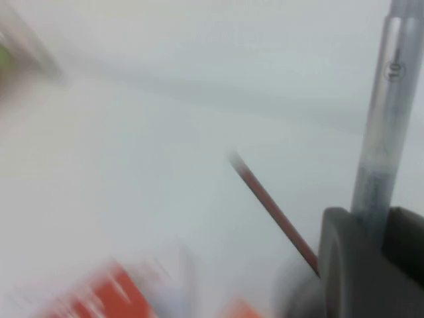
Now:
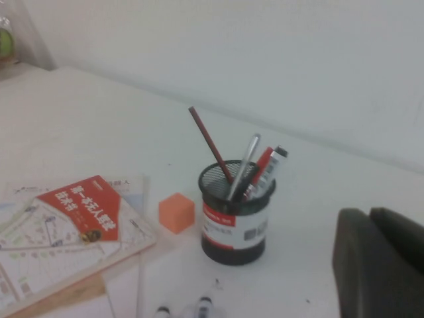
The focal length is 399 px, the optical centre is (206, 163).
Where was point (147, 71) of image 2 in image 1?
[182, 75]
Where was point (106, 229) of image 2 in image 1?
out of view
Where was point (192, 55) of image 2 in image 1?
[237, 46]
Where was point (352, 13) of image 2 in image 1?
out of view
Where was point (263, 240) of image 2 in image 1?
out of view
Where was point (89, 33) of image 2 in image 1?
[105, 40]
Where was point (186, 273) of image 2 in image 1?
out of view
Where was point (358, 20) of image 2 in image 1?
out of view
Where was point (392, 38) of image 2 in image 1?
out of view
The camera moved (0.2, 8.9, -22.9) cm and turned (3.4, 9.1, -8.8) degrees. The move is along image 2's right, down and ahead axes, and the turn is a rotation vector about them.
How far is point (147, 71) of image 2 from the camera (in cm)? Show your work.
In image 1: (182, 75)
Lens distortion: small
With the camera's turn undone = (182, 75) rotated by (-3.4, -9.1, 8.8) degrees = (130, 90)
Disparity in y = 90 - 71 = 19 px
Pixels from centre = 90 - 163 = -73 px
Depth = (focal length * move down - pixels from centre * move ahead) / disparity = (399 * 8.9 - (-73) * (-22.9)) / 19 = (3551.1 - 1671.7) / 19 = 1879.4 / 19 = 98.9 cm
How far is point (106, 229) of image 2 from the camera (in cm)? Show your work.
In image 1: out of view, so can't triangulate
Estimated depth: about 55.2 cm
